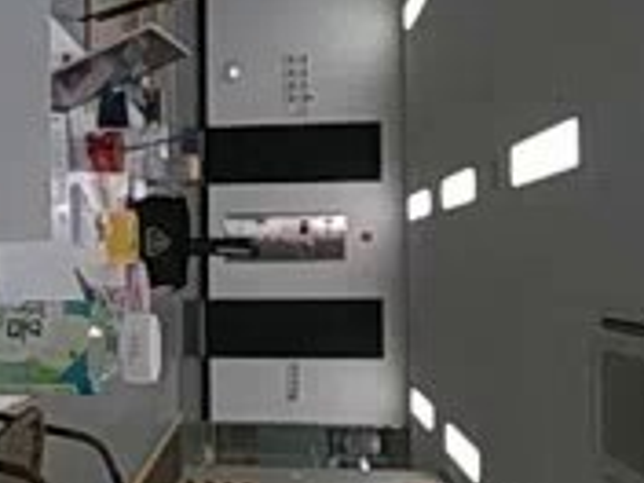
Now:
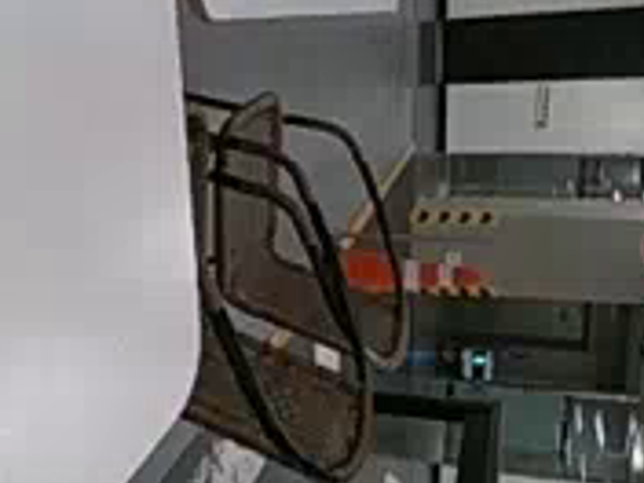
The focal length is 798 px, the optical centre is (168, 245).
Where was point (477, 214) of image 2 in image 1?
out of view
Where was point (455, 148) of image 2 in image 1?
[218, 417]
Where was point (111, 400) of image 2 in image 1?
out of view
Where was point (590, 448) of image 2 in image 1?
out of view
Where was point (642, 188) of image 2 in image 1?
[382, 455]
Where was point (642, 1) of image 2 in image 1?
[365, 294]
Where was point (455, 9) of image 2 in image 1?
[215, 290]
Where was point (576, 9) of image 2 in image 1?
[314, 298]
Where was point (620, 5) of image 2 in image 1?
[349, 296]
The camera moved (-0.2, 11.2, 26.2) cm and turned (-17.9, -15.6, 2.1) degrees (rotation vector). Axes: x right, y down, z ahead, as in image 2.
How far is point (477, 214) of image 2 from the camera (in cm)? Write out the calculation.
Match in image 1: out of view, so can't triangulate
Depth by eye ≈ 575.5 cm
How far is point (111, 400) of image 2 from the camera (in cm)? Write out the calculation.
Match in image 1: out of view, so can't triangulate
Depth by eye ≈ 33.5 cm
